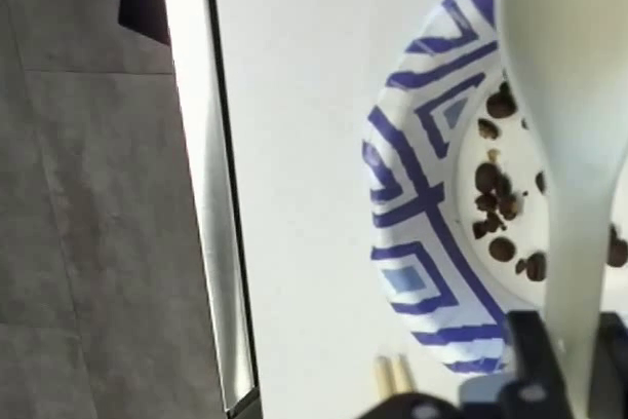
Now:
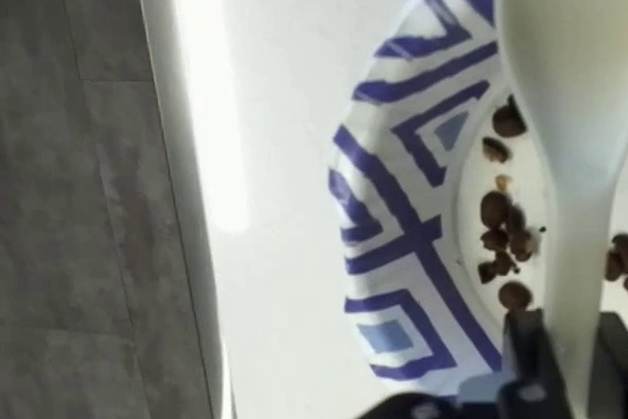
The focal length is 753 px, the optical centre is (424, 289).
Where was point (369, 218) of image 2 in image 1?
[394, 182]
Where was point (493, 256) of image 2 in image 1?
[484, 216]
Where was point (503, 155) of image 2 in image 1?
[494, 133]
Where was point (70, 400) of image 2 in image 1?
[11, 395]
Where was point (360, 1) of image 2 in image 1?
[379, 7]
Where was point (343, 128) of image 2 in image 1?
[377, 109]
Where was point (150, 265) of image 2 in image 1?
[95, 257]
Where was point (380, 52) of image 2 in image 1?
[409, 49]
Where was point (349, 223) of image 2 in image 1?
[378, 185]
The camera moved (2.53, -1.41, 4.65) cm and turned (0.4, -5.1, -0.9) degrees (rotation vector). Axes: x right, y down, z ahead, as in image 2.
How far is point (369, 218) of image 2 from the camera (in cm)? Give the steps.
Same point in image 1: (394, 182)
Lens distortion: small
With the camera's turn undone = (394, 182) rotated by (-0.4, 5.1, 0.9) degrees = (463, 187)
Shift in x = 463 - 369 = 94 px
Pixels from centre = 463 - 424 = 39 px
Depth = (focal length * move right - pixels from centre * move ahead) / shift = (753 * 2.53 - 39 * 4.65) / 94 = (1905.09 - 181.35) / 94 = 1723.74 / 94 = 18.3 cm
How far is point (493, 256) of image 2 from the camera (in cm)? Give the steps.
Same point in image 1: (484, 216)
Lens distortion: small
With the camera's turn undone = (484, 216) rotated by (-0.4, 5.1, 0.9) degrees = (553, 222)
Shift in x = 553 - 493 = 60 px
Pixels from centre = 553 - 424 = 129 px
Depth = (focal length * move right - pixels from centre * move ahead) / shift = (753 * 2.53 - 129 * 4.65) / 60 = (1905.09 - 599.85) / 60 = 1305.24 / 60 = 21.8 cm
